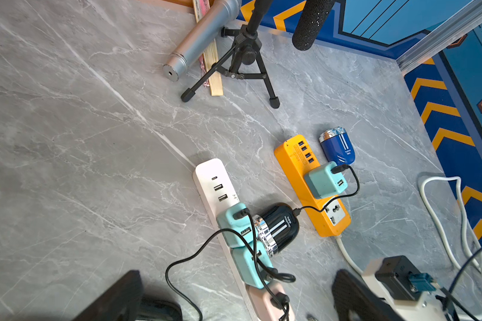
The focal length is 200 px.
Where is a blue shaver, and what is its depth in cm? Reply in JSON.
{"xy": [335, 145], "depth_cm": 36.7}
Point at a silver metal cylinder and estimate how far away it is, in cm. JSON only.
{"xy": [222, 13], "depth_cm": 34.8}
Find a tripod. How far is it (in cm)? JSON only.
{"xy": [244, 50], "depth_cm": 27.8}
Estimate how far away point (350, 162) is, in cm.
37.1
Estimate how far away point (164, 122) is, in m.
0.294
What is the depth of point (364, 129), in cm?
45.9
